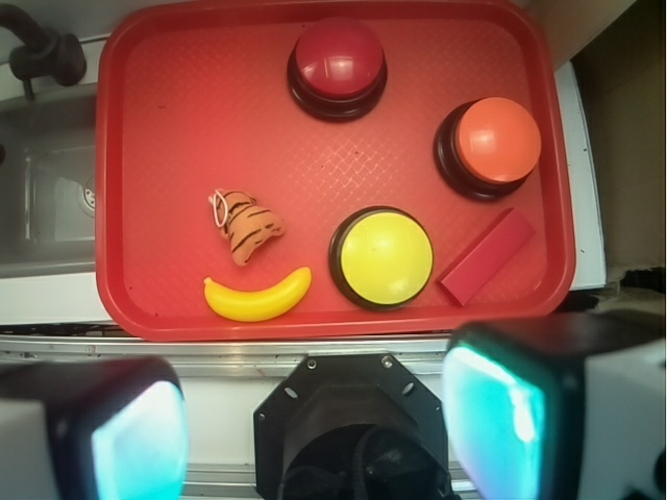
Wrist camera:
the point at 64,78 camera depth: 12.3 inches
the point at 148,164 depth value: 12.3 inches
true distance the point at 277,280 to the point at 356,252: 3.0 inches
more remote of the point at 356,252 and the point at 420,48: The point at 420,48
range the point at 434,31 to the point at 74,233: 15.8 inches
viewer distance to the point at 434,31: 12.9 inches
